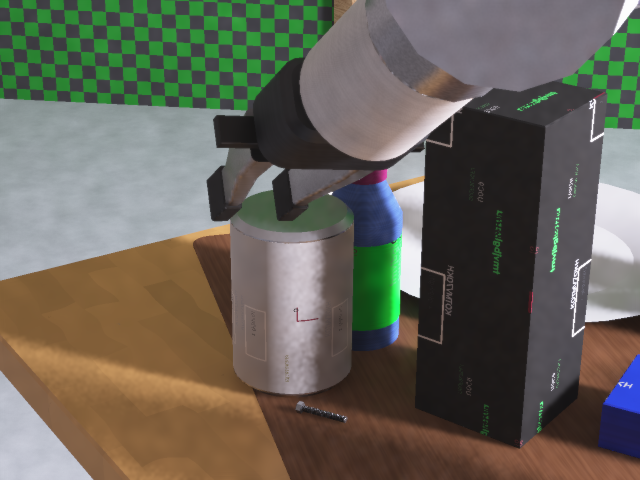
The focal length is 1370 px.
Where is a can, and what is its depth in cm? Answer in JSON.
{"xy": [292, 296], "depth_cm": 79.8}
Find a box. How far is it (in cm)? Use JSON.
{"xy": [508, 258], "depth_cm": 74.1}
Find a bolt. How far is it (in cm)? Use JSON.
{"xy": [319, 412], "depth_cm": 80.8}
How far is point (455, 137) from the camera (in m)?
0.74
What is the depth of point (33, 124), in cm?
355.0
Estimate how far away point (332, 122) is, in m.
0.57
